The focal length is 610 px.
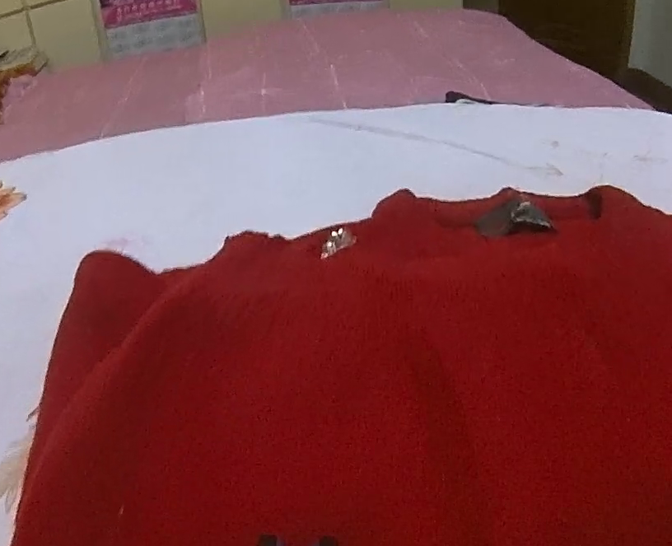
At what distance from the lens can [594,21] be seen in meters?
2.92

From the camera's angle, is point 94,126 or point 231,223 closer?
point 231,223

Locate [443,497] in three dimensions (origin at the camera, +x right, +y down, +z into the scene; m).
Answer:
(0.029, 0.059, 0.155)

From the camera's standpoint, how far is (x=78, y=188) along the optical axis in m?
0.38

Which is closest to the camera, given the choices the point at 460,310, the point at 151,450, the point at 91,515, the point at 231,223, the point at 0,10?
the point at 91,515

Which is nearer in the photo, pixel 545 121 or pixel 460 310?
pixel 460 310

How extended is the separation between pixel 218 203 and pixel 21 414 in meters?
0.17

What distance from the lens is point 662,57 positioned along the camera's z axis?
2.93m

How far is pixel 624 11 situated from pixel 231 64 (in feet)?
8.28

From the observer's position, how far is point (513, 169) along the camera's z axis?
37.4 centimetres

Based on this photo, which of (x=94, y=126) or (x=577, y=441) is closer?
(x=577, y=441)

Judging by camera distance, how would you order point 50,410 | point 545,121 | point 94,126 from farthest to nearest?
point 94,126
point 545,121
point 50,410

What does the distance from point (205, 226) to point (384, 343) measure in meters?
0.16

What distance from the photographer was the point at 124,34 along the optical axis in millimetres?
2277

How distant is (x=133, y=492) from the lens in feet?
0.51

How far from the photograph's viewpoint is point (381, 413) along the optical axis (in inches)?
7.04

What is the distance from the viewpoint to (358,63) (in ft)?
4.39

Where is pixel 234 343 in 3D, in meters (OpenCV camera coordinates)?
(-0.035, 0.024, 0.210)

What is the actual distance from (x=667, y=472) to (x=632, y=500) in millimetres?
18

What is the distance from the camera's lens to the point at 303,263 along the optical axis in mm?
261

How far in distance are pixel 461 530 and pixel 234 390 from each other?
83 mm

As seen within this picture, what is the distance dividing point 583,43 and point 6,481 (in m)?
3.43

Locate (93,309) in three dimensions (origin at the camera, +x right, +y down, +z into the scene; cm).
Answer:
(-9.3, 1.2, 22.6)
